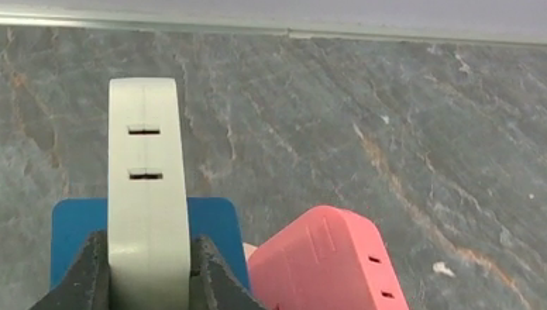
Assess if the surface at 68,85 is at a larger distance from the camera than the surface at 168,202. yes
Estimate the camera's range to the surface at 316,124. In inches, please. 14.7
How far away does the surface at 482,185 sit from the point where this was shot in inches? 14.8
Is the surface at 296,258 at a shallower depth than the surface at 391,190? yes
